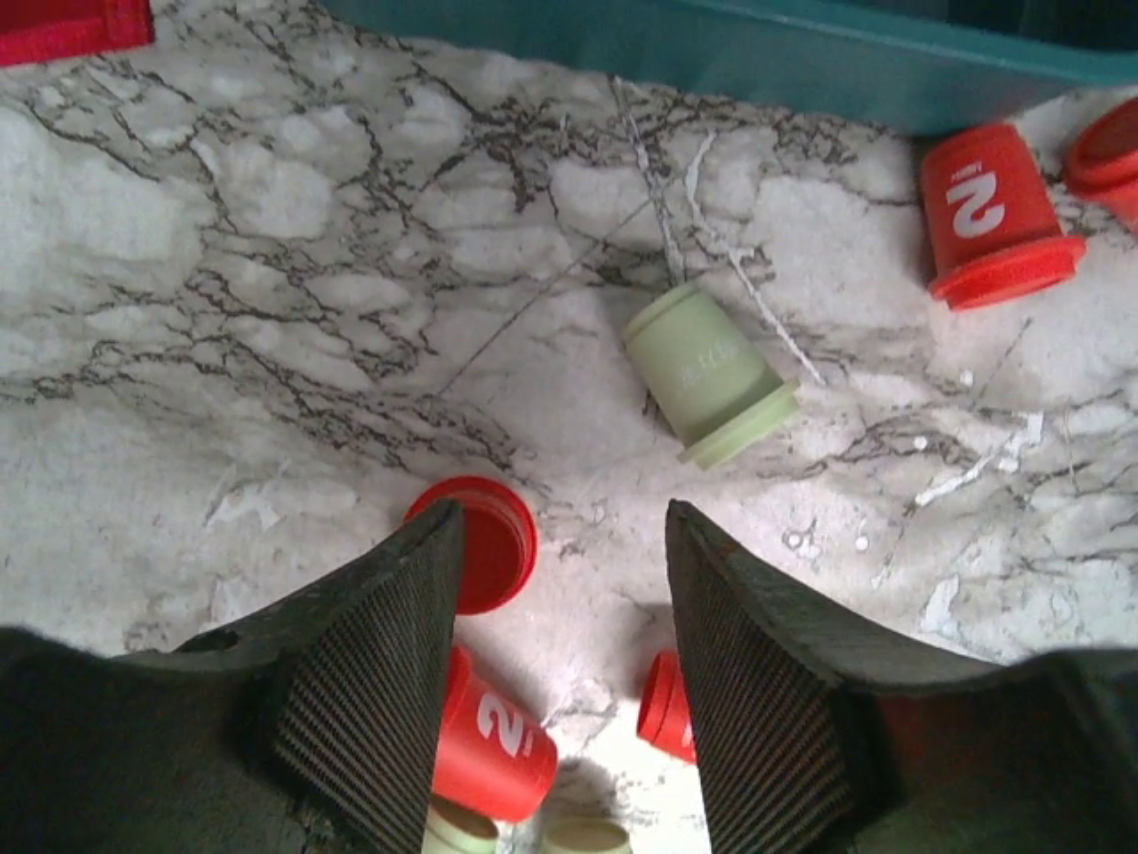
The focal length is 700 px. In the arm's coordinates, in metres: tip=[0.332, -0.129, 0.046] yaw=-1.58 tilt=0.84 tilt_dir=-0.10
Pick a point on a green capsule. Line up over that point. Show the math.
Green capsule: at (712, 376)
Going straight down, the gripper lands at: (529, 486)
Offset right in the image: about 0.043 m
Offset up in the image: about 0.029 m
Image right, in the arm's axes = (cos(yaw), sin(yaw)) = (cos(-1.58), sin(-1.58)) = (-0.009, -1.000)
Image up, in the arm's axes = (-sin(yaw), cos(yaw)) = (1.000, -0.009)
Move = offset right * image right + offset up * image up = 0.043 * (-0.009, -1.000) + 0.029 * (1.000, -0.009) = (0.029, -0.043) m
New position = tip + move = (0.332, -0.129) + (0.029, -0.043) = (0.361, -0.172) m
Length of the move = sqrt(0.029^2 + (-0.043)^2) = 0.052 m
Already lined up (within 0.02 m)? 0.052 >= 0.02, so no
